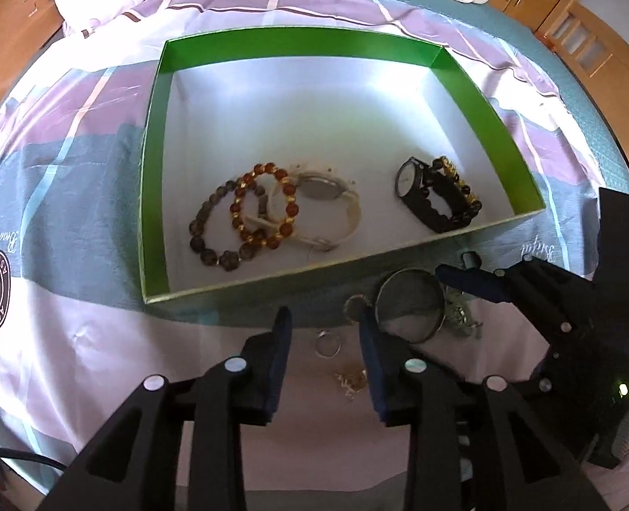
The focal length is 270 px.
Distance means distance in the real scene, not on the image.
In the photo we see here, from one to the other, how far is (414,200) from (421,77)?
7.01 inches

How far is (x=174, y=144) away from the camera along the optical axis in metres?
0.18

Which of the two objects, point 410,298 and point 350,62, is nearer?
point 410,298

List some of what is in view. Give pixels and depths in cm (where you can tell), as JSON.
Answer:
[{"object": "small ring", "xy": [328, 344]}, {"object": "pale watch", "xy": [323, 191], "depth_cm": 18.8}, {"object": "green box", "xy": [152, 193], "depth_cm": 12.8}, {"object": "gold chain", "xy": [350, 378]}, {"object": "black watch", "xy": [435, 202]}, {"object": "silver bangle", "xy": [410, 306]}]

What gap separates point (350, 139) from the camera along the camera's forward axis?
0.23m

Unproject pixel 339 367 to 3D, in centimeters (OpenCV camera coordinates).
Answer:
(1.7, 7.5, 17.4)

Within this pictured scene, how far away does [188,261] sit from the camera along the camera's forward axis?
174mm

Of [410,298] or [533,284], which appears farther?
[410,298]

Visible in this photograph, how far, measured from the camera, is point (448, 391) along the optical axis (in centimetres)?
6.4

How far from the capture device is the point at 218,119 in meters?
0.21

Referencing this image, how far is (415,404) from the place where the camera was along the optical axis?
0.215ft

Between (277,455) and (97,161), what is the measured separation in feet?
0.92

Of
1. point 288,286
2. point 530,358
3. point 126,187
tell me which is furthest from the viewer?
point 530,358

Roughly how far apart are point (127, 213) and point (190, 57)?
14.0cm

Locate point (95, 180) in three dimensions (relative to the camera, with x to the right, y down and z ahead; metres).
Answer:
(-0.193, -0.063, 0.175)

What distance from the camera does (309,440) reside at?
0.504 feet

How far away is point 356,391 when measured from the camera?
0.17 metres

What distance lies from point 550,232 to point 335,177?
303 millimetres
